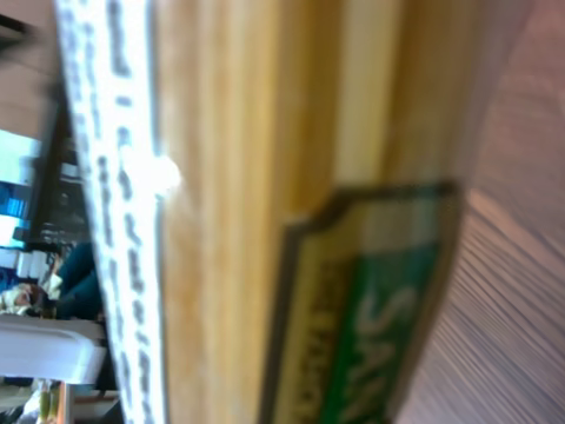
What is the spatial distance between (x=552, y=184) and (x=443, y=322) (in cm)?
11.9

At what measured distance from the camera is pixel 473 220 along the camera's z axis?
0.298m

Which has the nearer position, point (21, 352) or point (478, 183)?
point (478, 183)

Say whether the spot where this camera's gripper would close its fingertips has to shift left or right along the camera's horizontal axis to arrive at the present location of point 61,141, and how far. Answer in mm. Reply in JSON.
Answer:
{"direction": "left", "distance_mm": 244}

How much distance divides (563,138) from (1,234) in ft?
11.812

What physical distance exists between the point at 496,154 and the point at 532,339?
0.128m

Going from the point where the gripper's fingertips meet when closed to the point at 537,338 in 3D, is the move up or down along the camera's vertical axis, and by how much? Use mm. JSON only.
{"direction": "down", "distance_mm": 43}

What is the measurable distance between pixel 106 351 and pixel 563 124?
48.2 cm

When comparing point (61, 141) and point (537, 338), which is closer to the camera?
point (537, 338)

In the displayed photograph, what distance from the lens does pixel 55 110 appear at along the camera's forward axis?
0.398 meters

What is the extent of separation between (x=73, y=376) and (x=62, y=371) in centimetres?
1.3

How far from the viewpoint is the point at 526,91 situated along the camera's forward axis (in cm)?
28.8

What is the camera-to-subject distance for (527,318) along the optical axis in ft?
0.844

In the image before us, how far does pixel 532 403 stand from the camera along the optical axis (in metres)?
0.246

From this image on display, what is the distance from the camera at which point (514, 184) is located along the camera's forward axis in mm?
281

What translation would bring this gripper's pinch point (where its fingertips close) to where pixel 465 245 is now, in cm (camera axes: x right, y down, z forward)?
(14.5, -1.0, 20.4)

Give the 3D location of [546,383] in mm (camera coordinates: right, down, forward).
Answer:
(156, 102, 243)

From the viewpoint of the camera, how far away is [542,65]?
11.19 inches

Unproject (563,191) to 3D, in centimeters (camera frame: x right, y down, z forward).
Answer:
(17.5, -1.3, 25.8)

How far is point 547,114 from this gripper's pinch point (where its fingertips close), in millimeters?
279

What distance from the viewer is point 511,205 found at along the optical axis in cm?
28.0

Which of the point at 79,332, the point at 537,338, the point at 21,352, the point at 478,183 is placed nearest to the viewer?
the point at 537,338

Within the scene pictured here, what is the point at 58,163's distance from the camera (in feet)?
1.385

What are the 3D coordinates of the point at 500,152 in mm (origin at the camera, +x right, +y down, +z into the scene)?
(157, -43, 293)

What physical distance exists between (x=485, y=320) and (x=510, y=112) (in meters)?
0.150

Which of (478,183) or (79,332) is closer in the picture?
(478,183)

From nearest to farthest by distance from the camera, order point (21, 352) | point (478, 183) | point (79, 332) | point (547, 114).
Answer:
1. point (547, 114)
2. point (478, 183)
3. point (21, 352)
4. point (79, 332)
